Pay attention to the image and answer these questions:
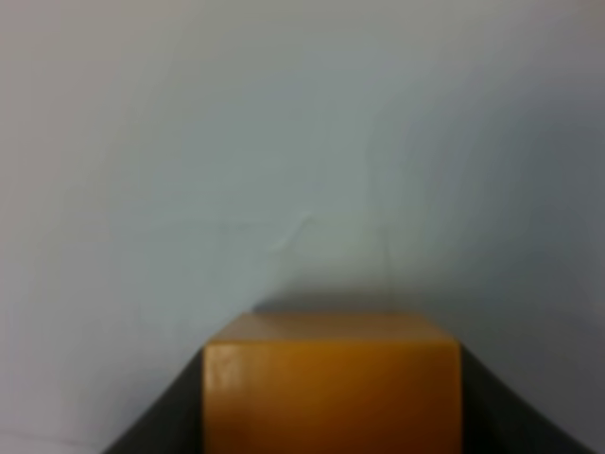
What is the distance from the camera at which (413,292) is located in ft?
0.440

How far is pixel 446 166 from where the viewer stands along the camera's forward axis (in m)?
0.131

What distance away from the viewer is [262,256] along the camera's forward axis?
0.141m

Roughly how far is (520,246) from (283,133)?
6.0 cm

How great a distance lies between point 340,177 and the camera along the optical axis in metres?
0.136

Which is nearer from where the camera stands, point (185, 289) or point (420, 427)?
point (420, 427)

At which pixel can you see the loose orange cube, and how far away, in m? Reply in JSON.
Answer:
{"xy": [331, 392], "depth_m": 0.095}

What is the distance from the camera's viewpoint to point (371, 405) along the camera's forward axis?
95mm

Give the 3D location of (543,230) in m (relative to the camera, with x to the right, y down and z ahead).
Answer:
(0.053, 0.000, 0.128)

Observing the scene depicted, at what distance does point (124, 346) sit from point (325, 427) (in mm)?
70

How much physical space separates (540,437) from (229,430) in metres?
0.052

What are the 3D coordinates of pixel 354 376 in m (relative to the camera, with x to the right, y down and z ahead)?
(0.008, 0.025, 0.095)

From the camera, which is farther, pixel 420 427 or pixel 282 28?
pixel 282 28

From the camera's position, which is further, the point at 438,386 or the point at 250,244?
the point at 250,244

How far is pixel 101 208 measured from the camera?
0.145 meters

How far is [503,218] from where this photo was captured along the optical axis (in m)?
0.130

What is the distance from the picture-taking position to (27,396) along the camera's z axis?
14.5 cm
